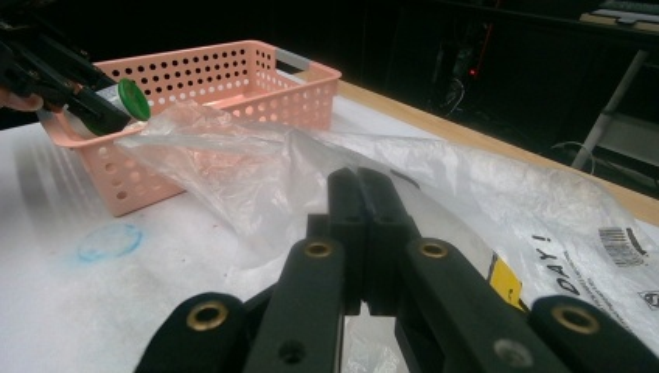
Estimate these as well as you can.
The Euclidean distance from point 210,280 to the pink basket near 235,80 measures 372 mm.
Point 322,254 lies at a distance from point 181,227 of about 265 mm.
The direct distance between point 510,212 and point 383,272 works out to 280 mm.
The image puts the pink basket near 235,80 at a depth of 534 mm.
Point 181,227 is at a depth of 301 mm.
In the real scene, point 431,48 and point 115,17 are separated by 1157 mm, point to point.
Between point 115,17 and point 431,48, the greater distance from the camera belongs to point 431,48.
